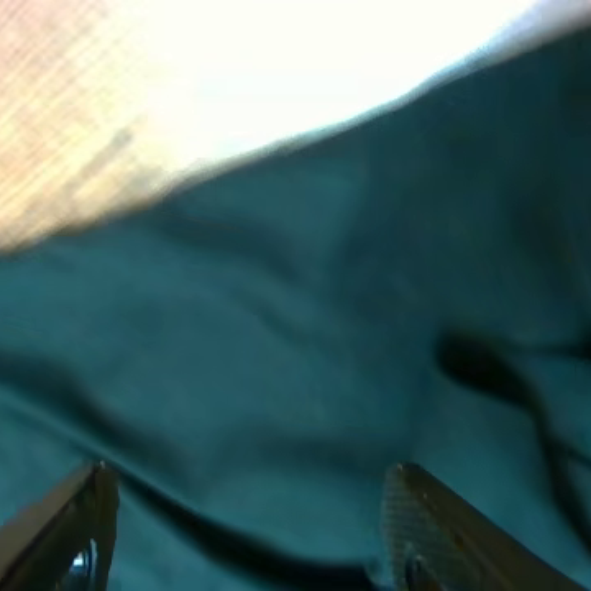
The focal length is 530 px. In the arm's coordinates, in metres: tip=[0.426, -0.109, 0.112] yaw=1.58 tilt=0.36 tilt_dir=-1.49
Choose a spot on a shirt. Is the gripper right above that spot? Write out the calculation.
Shirt: pixel (302, 296)
Going straight down, the gripper lands at: (362, 260)
Offset right in the picture: about -0.021 m
Offset up in the picture: about -0.018 m
Picture right, in the arm's axes = (cos(yaw), sin(yaw)) = (cos(1.58), sin(1.58)) = (-0.009, 1.000)
Picture up, in the arm's axes = (-sin(yaw), cos(yaw)) = (-1.000, -0.009)
Move = offset right * picture right + offset up * picture up = -0.021 * (-0.009, 1.000) + (-0.018) * (-1.000, -0.009) = (0.018, -0.021) m
New position = tip + move = (0.426, -0.109) + (0.018, -0.021) = (0.444, -0.130) m
Length of the move = sqrt(0.018^2 + (-0.021)^2) = 0.028 m
Lined up (within 0.02 m)? 0.028 >= 0.02, so no
